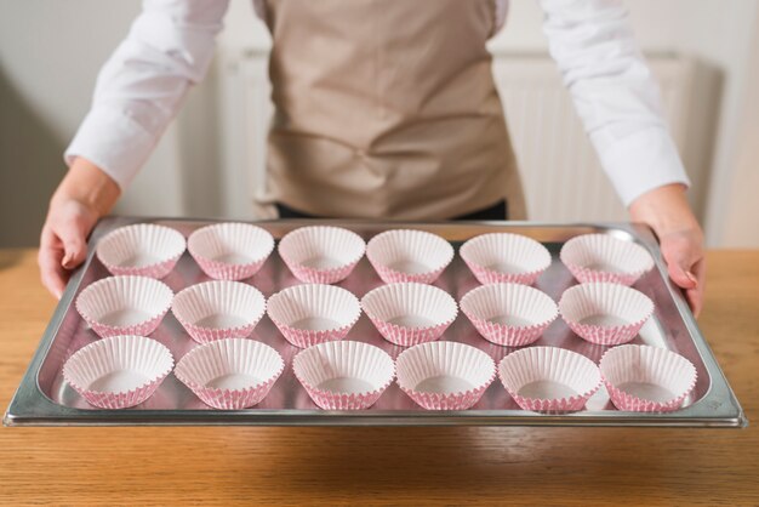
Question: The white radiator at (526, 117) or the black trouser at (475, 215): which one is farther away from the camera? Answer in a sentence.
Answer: The white radiator is further.

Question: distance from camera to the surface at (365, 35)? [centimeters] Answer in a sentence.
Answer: The surface at (365, 35) sits about 145 centimetres away.

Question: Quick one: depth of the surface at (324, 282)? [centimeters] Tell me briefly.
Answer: Somewhere near 130 centimetres.

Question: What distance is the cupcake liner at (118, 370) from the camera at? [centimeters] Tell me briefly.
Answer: Around 118 centimetres.

